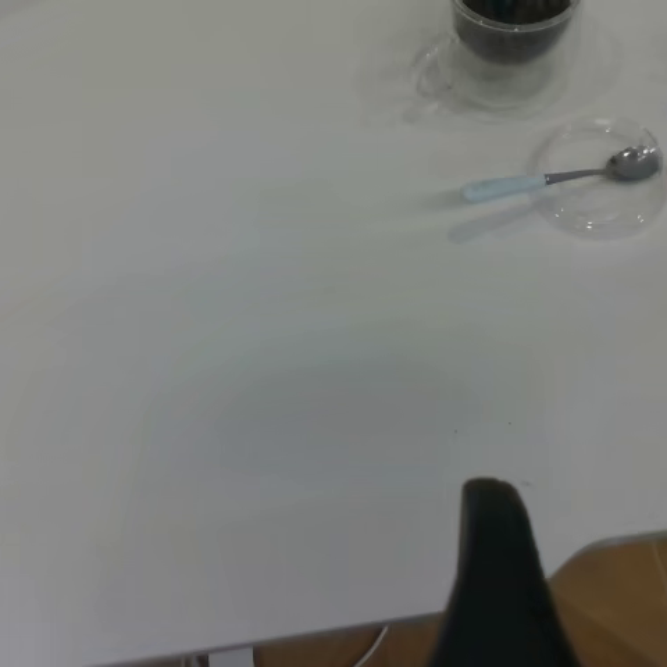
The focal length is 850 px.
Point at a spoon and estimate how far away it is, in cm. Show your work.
Pixel: (637, 163)
Opposite edges: (463, 192), (661, 159)
Apparent span = √((661 − 463)² + (192 − 159)²) = 201 px
Real span ≈ 13.1 cm
Depth = focal length × real span ÷ apparent span = 850 × 13.1 ÷ 201 = 55.4 cm
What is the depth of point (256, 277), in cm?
53.9
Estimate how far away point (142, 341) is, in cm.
52.2
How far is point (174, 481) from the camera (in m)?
0.483
